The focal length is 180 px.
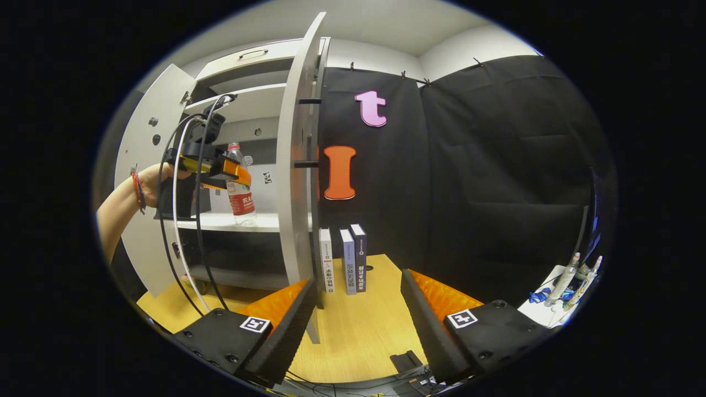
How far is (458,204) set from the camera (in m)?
0.838

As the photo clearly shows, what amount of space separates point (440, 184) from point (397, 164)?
0.942ft

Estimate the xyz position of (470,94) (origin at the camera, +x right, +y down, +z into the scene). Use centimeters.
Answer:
(65.3, -69.1, 64.2)

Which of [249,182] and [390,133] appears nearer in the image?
[249,182]

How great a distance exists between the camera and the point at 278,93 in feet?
1.344

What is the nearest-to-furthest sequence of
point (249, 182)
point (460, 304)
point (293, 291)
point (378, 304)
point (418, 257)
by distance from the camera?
point (460, 304), point (293, 291), point (249, 182), point (378, 304), point (418, 257)

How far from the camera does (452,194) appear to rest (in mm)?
863

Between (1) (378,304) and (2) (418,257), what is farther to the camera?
(2) (418,257)

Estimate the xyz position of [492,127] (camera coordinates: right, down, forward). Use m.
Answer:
(0.700, -0.435, 0.604)

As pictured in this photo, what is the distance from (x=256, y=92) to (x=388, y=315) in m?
0.913

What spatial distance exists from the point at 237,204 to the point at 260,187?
0.328 metres

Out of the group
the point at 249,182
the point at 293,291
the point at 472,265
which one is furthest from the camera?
the point at 472,265

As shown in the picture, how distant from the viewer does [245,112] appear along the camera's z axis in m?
0.507

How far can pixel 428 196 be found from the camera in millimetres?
968

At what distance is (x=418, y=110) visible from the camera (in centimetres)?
89.5

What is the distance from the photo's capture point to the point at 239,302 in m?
0.450

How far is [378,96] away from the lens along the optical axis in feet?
2.790

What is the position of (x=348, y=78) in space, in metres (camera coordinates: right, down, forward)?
(-0.030, -0.843, 0.805)

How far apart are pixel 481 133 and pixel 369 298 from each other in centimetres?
101.8

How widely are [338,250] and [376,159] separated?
591 millimetres

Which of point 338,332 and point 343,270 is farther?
point 343,270

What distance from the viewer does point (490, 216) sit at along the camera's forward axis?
68.6 centimetres

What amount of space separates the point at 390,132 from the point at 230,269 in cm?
105.3
